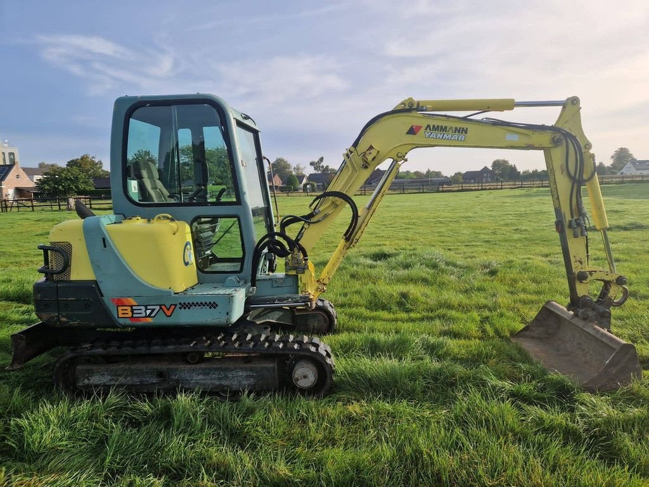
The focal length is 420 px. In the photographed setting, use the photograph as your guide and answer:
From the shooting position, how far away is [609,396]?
3.87m

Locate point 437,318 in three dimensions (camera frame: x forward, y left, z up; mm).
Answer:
(6324, -1703, -1131)

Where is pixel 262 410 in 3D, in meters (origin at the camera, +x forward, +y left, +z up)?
(3.63, 0.54, -1.44)

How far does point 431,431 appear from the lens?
3.26m

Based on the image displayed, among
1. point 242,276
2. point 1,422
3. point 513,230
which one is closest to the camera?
point 1,422

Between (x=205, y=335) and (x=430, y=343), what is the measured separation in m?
2.64

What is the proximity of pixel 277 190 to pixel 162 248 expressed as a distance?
57.2 m

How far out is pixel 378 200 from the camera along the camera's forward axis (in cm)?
513

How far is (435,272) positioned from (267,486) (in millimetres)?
6683

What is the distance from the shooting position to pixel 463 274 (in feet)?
28.6

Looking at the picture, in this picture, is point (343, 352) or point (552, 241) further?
point (552, 241)

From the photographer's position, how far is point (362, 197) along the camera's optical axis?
3275 centimetres

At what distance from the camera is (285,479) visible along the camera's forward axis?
9.39 ft

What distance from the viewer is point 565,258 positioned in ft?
16.4

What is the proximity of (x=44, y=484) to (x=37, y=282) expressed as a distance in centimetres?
200

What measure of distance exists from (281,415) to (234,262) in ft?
5.96

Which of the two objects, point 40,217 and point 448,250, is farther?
point 40,217

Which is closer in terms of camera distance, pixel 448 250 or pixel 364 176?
pixel 364 176

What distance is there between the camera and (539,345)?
16.9 ft

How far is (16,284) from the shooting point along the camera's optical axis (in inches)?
316

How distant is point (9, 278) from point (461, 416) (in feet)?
30.6

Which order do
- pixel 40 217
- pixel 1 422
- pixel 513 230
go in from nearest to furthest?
1. pixel 1 422
2. pixel 513 230
3. pixel 40 217

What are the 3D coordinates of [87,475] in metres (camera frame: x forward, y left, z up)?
(2.92, 1.65, -1.62)
